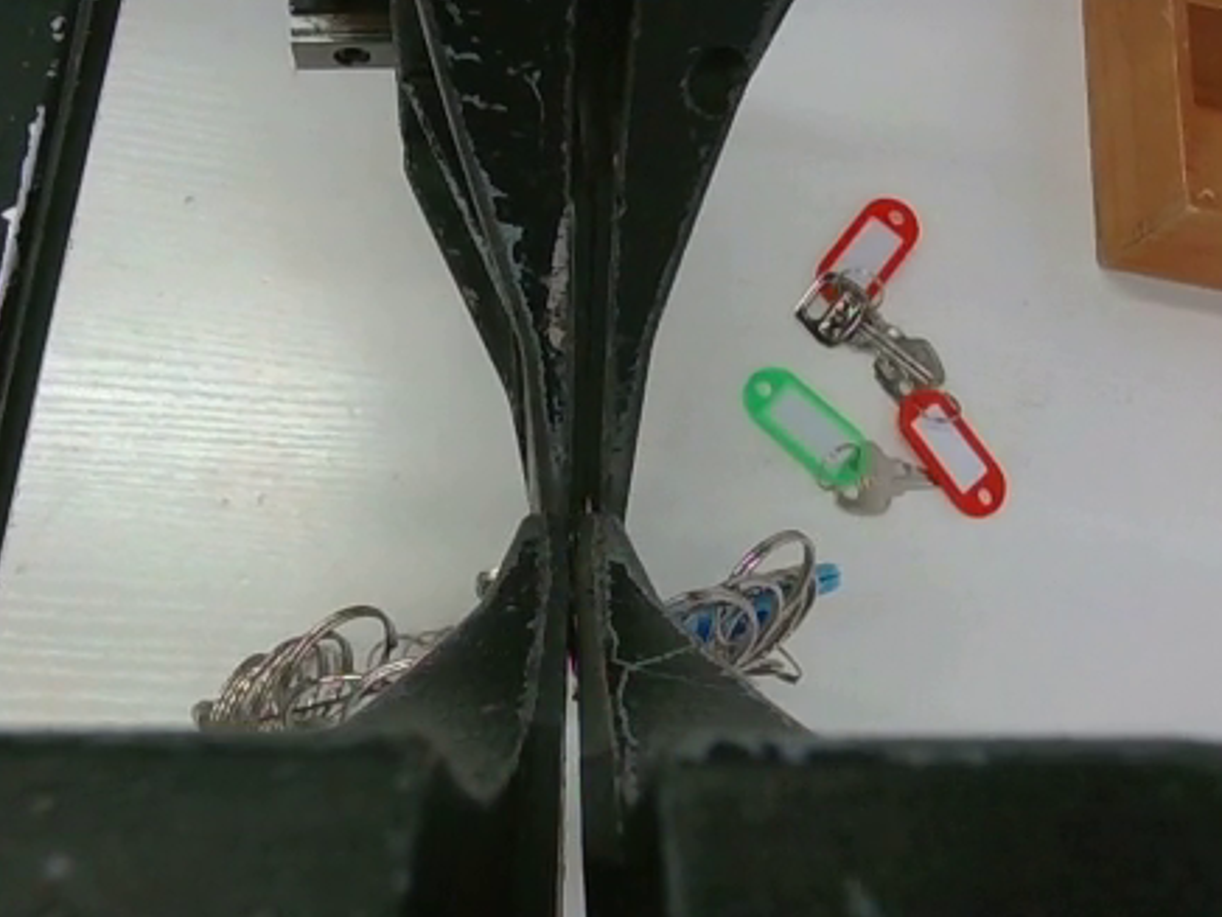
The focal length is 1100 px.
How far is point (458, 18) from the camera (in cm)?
12.2
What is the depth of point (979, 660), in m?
0.352
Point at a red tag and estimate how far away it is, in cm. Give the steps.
Location: (931, 419)
Endpoints: (913, 393), (992, 512)
Size in the image = √((992 - 913)² + (512 - 393)²) = 143 px
True size ≈ 4.8 cm
Distance from the camera = focal length · true size / size in the image = 1100 · 4.8 / 143 = 36.9 cm
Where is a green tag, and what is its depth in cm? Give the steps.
Location: (788, 408)
Endpoints: (753, 375), (861, 477)
Size in the image = √((861 - 753)² + (477 - 375)²) = 149 px
True size ≈ 4.9 cm
Distance from the camera = focal length · true size / size in the image = 1100 · 4.9 / 149 = 36.2 cm
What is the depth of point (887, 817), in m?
0.032
